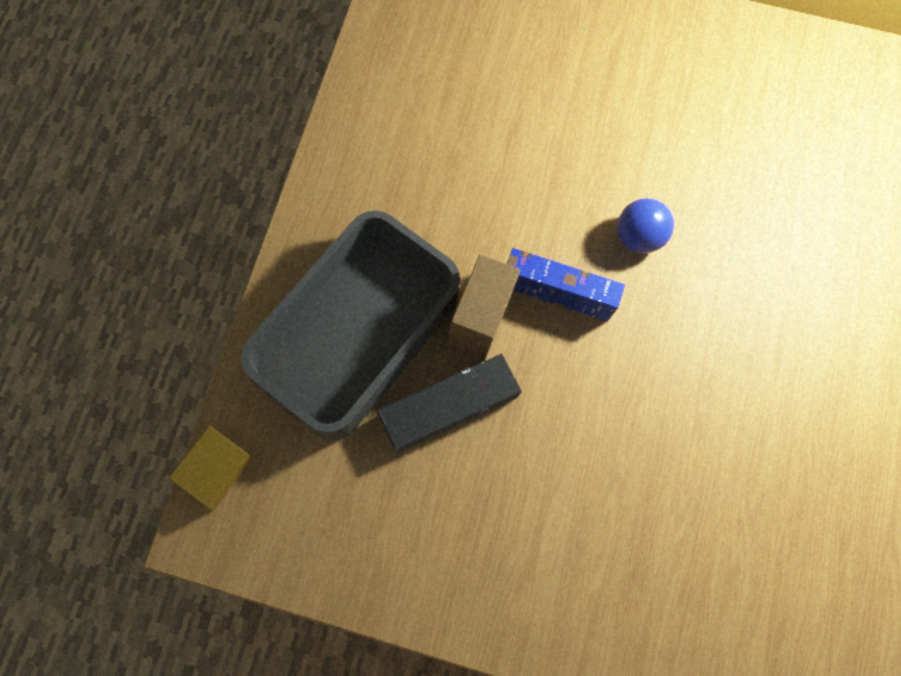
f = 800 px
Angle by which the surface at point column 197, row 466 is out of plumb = 90°
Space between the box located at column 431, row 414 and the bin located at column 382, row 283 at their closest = 0.9 cm
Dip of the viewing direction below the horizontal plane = 73°
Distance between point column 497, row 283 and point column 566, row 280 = 8.5 cm
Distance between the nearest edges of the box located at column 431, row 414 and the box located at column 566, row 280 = 7.7 cm
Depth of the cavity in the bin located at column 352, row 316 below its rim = 4.4 cm
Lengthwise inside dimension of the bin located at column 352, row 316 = 20.1 cm
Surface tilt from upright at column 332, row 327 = 90°
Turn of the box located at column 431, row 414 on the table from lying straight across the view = 26°
